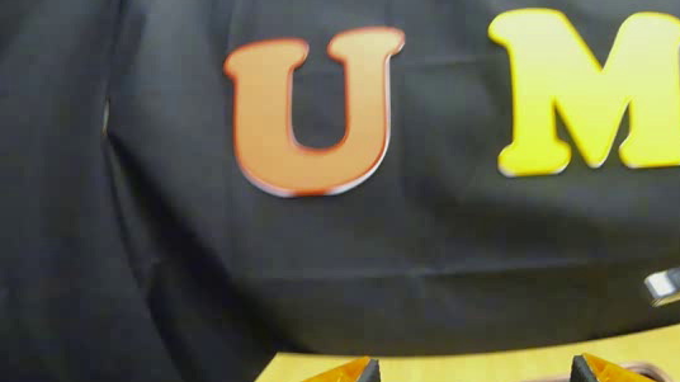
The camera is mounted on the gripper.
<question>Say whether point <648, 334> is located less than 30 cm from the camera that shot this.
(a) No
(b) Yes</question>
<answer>(a) No</answer>
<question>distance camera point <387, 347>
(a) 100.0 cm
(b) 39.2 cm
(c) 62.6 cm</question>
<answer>(c) 62.6 cm</answer>
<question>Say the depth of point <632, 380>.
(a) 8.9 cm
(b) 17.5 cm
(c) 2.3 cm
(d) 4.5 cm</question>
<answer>(a) 8.9 cm</answer>
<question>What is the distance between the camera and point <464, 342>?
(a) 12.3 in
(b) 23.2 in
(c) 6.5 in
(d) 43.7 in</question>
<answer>(b) 23.2 in</answer>
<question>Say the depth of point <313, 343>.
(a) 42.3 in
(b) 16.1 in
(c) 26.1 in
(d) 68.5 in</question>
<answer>(c) 26.1 in</answer>
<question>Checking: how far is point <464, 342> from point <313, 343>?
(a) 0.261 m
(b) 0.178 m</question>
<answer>(a) 0.261 m</answer>
